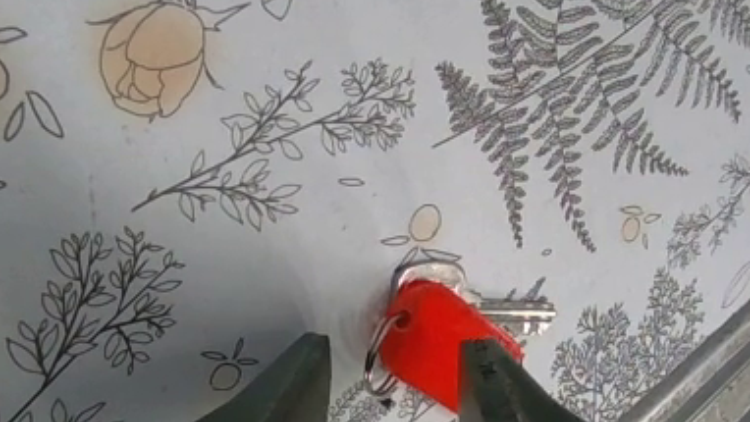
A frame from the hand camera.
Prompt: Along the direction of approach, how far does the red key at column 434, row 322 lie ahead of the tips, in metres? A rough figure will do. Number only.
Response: 0.01

